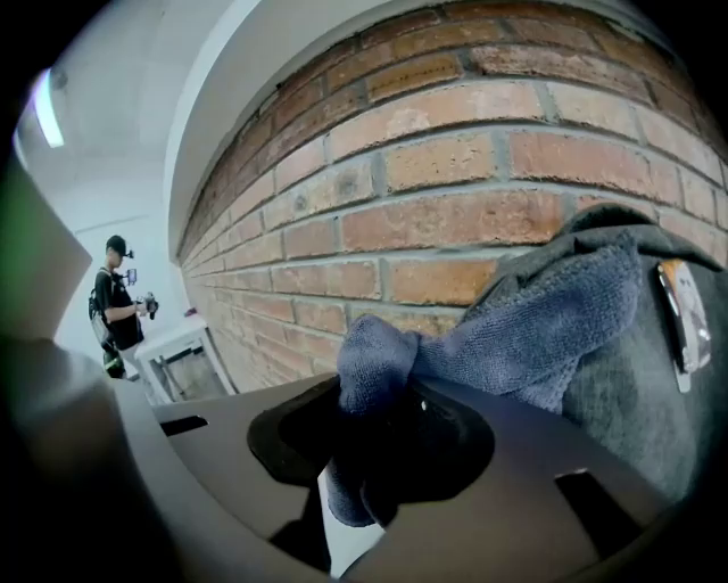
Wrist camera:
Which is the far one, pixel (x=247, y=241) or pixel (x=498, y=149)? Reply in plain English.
That would be pixel (x=247, y=241).
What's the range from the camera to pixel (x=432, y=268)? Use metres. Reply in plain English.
0.162m.
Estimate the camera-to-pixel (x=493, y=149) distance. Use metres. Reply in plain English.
Approximately 0.105m.
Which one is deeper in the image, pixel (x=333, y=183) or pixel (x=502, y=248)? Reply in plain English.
Looks like pixel (x=333, y=183).
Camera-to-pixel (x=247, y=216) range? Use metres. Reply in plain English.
About 0.308m.
